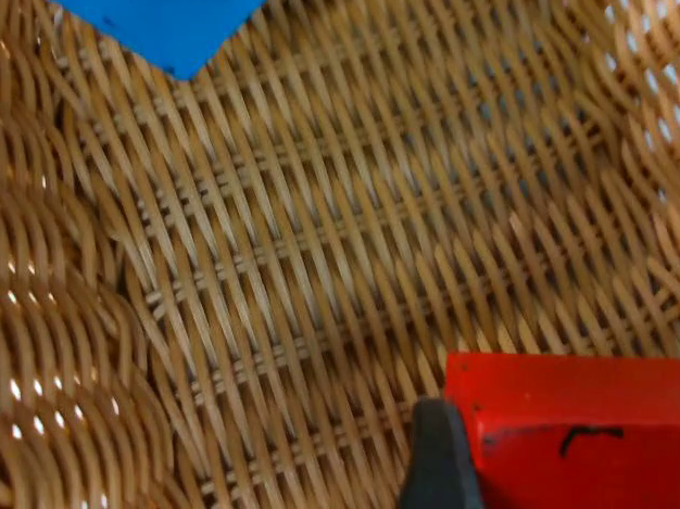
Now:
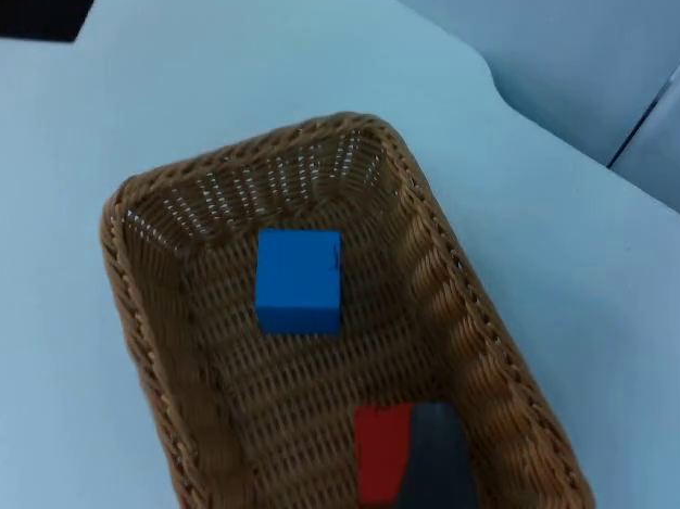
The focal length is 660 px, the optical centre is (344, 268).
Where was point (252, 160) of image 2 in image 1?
out of view
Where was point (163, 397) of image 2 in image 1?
out of view
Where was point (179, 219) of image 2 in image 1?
out of view
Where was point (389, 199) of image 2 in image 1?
out of view
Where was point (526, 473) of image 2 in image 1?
out of view
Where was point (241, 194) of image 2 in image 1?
out of view
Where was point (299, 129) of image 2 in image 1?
out of view
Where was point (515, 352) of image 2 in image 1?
out of view
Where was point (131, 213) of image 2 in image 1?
out of view
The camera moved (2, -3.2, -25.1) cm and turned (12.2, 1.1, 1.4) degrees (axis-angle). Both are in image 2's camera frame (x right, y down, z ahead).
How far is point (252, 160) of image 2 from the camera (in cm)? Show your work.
Same point in image 1: out of view, so can't triangulate
Estimated depth ≈ 41.2 cm
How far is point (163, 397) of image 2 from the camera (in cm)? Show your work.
Same point in image 1: out of view, so can't triangulate
Estimated depth ≈ 35.4 cm
